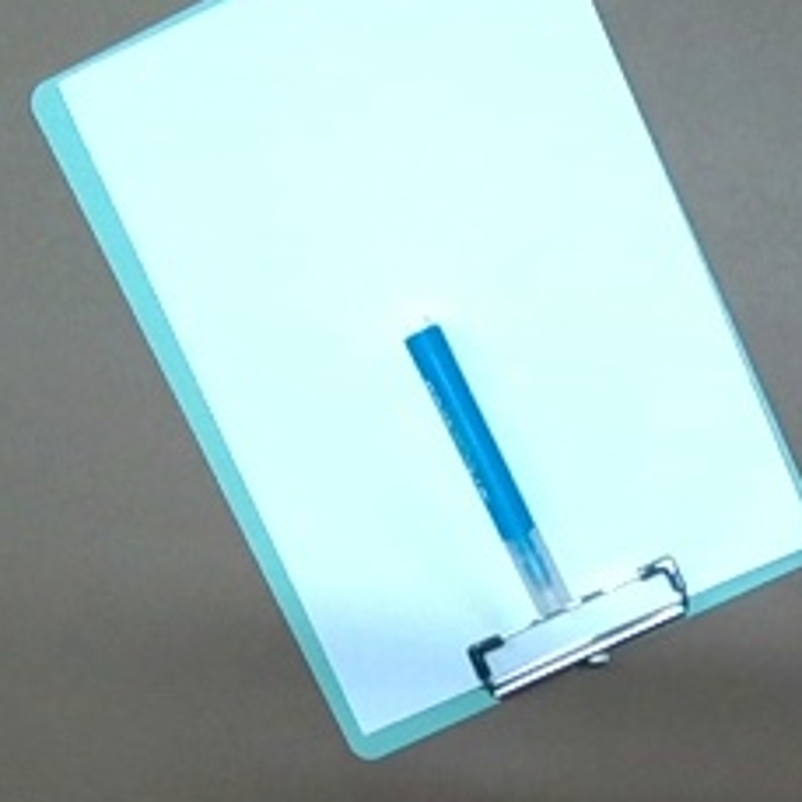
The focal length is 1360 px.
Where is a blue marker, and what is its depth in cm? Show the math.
Location: (436, 358)
Opposite edges: (421, 331), (557, 611)
Span in the image = √((557 − 421)² + (611 − 331)²) = 311 px
True span ≈ 12.8 cm
Depth = focal length × true span ÷ span in the image = 1360 × 12.8 ÷ 311 = 56.0 cm
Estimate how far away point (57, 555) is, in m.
0.576
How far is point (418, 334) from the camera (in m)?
0.551
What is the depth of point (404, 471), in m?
0.566
